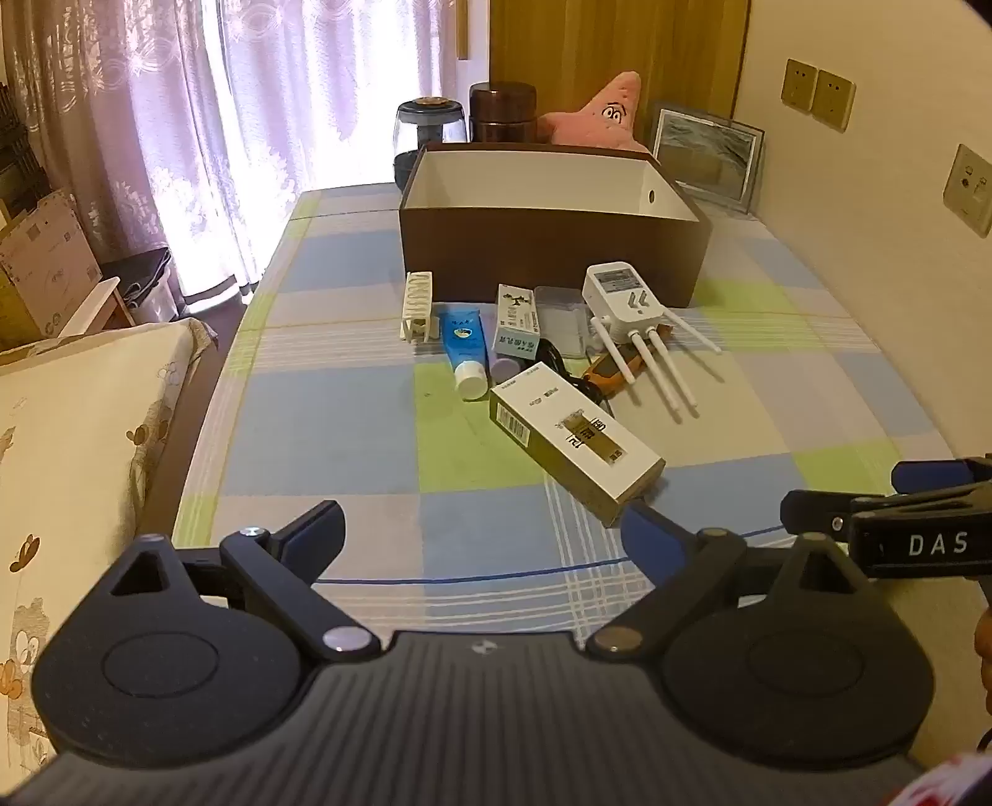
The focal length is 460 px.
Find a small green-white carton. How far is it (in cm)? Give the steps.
Position in the image: (516, 323)
Opposite edges: (496, 321), (538, 324)
Size in pixels = √((538 - 496)² + (324 - 321)²) = 42 px
Actual size ≈ 3.9 cm
Distance from the camera = focal length × actual size / size in pixels = 460 × 3.9 / 42 = 42.7 cm
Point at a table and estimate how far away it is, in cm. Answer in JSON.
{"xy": [348, 447], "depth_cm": 38.2}
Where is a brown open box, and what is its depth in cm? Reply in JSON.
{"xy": [552, 248], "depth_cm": 47.1}
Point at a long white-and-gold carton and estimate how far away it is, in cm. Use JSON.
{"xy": [574, 434], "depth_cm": 35.2}
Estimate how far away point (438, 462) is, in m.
0.375
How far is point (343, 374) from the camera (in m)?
0.441
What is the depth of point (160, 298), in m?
1.507
